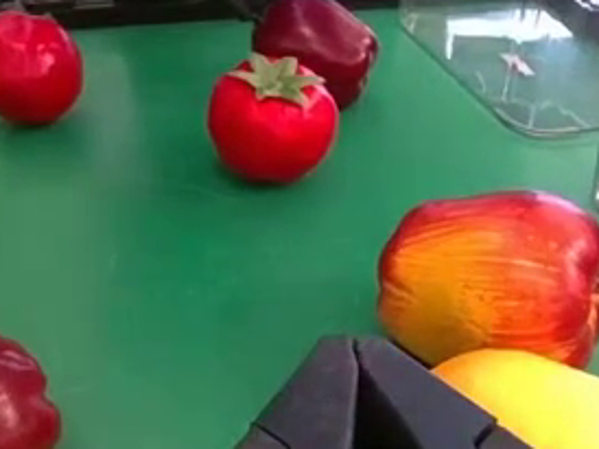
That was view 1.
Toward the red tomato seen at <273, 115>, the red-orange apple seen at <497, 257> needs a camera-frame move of 8.1 cm to the left, 7.2 cm up and 12.5 cm forward.
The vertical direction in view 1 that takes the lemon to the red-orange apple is up.
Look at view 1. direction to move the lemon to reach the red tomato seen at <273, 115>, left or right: left
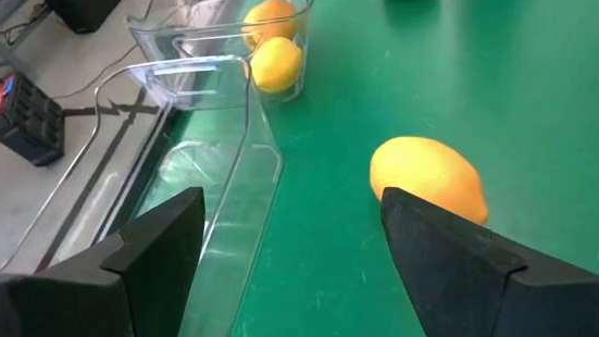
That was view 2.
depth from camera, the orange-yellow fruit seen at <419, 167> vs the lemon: closer
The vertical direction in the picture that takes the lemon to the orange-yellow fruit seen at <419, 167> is down.
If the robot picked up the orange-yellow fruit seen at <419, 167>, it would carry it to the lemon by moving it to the left in the frame.
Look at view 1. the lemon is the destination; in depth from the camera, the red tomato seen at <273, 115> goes closer
